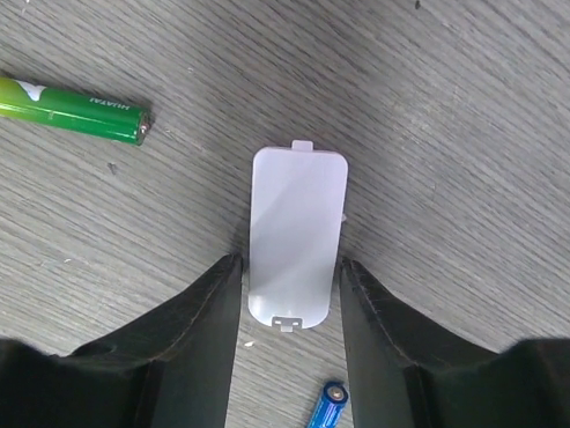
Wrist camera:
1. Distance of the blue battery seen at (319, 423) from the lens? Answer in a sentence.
That's 17.7 centimeters.
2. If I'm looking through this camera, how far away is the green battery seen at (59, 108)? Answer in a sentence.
The green battery seen at (59, 108) sits about 11.8 centimeters away.
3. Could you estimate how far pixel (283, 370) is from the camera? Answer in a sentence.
It's about 17.5 centimeters away.
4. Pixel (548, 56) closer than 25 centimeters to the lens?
yes
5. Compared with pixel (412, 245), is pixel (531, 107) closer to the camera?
yes
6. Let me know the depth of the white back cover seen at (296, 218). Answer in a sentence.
The white back cover seen at (296, 218) sits about 13.4 centimeters away.
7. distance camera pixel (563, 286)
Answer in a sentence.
It's about 14.9 centimeters away.
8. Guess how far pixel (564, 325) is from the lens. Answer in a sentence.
It's 15.8 centimeters away.
